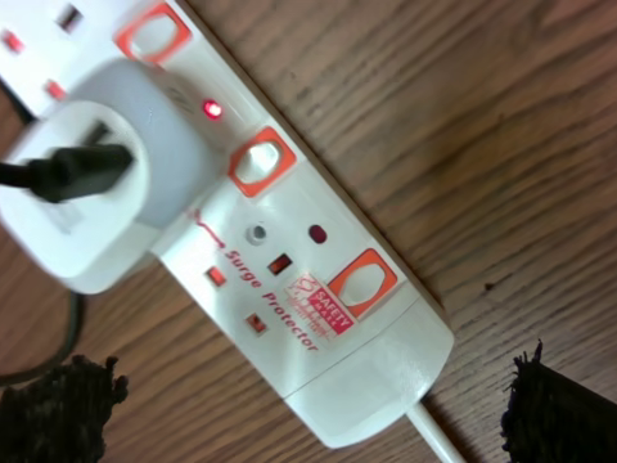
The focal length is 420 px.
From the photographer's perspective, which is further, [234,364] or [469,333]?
[234,364]

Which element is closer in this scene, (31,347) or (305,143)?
(305,143)

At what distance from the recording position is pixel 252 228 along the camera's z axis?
145mm

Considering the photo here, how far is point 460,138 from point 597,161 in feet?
0.15

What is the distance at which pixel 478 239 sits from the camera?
0.16 meters

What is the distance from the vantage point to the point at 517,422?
92 mm

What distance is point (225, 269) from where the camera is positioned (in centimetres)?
15.1

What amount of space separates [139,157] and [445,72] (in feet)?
0.35

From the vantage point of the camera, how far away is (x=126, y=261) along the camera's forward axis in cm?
12.7

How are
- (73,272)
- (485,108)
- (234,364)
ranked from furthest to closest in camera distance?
(234,364) → (485,108) → (73,272)

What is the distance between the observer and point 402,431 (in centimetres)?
18.1

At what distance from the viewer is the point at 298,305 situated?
0.486ft

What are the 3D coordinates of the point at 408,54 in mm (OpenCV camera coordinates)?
(36, -63, 147)

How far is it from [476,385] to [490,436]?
2.5 centimetres

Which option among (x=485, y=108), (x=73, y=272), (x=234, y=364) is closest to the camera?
(x=73, y=272)

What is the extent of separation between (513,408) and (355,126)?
10.5cm

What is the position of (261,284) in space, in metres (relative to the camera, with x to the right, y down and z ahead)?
(-0.017, 0.019, 0.149)

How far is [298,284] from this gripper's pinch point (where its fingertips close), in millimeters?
54

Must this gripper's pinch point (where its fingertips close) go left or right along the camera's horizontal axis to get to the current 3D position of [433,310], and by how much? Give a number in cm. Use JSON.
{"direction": "right", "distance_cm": 4.3}

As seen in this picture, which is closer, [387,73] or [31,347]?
[387,73]

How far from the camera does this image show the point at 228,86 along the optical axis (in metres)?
0.14

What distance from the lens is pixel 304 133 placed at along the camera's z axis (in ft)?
0.53

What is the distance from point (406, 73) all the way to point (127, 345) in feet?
0.56

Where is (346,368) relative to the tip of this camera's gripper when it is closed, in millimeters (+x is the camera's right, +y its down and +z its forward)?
(13, 15, 55)

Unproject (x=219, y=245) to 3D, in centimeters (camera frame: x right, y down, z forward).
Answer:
(-3.2, 0.5, 14.9)

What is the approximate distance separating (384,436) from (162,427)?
0.355 feet

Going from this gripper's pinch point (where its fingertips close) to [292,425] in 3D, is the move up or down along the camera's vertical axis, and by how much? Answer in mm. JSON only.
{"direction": "down", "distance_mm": 54}
